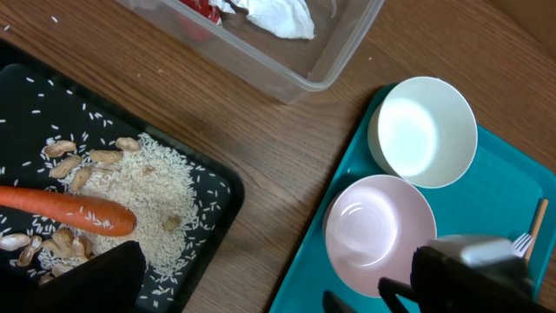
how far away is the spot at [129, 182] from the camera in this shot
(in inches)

Somewhere near 10.8 inches.

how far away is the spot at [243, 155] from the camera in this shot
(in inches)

Somewhere near 12.1 inches.

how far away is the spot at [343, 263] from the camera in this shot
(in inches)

Somewhere near 12.1 inches.

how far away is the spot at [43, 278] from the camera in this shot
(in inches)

Somewhere near 10.2 inches.

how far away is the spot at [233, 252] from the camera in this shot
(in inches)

Somewhere near 11.7 inches.

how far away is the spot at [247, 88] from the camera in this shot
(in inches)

Somewhere near 12.4 inches.

